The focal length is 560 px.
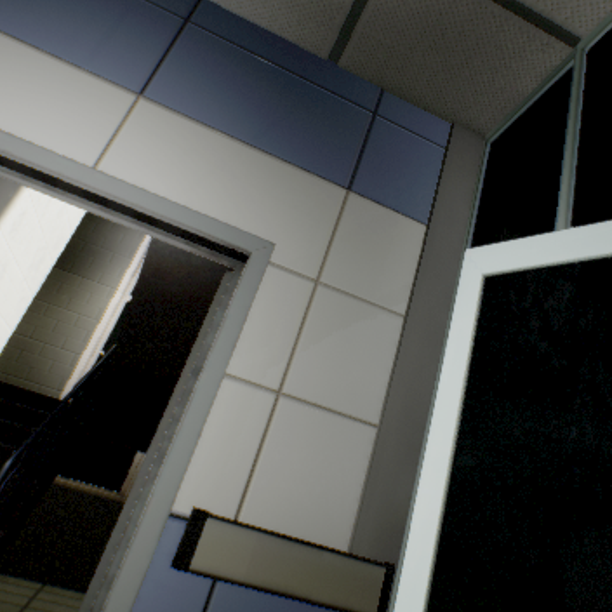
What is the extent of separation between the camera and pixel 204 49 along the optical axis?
262 centimetres

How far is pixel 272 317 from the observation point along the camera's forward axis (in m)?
2.35

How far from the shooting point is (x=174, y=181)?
2.40 metres

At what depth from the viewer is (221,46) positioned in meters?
2.65

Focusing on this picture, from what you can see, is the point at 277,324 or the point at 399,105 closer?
the point at 277,324

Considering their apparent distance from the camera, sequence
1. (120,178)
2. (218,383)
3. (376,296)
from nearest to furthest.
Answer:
(218,383)
(120,178)
(376,296)

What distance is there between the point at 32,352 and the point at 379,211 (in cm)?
664

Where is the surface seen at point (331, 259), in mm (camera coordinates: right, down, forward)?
(122, -216, 2490)

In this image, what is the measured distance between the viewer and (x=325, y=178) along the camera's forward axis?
260 centimetres

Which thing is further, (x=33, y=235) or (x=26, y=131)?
(x=33, y=235)

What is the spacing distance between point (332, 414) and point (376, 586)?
62cm

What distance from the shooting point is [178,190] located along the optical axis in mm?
2390

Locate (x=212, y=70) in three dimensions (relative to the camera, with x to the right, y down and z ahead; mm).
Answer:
(-429, -1118, 2596)

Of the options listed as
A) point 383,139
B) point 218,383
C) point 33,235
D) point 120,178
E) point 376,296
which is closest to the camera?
point 218,383

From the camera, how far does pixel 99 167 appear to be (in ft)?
7.65

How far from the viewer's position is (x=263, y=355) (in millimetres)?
2297

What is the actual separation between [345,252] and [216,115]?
33.8 inches

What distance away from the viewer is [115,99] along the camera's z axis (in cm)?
243

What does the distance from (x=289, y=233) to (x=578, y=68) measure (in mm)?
1435

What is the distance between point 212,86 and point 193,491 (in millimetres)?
1727

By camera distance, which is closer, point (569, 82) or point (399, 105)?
point (569, 82)

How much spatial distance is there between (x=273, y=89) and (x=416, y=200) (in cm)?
89

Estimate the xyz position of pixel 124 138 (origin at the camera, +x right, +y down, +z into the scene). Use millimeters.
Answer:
(-746, -714, 2392)
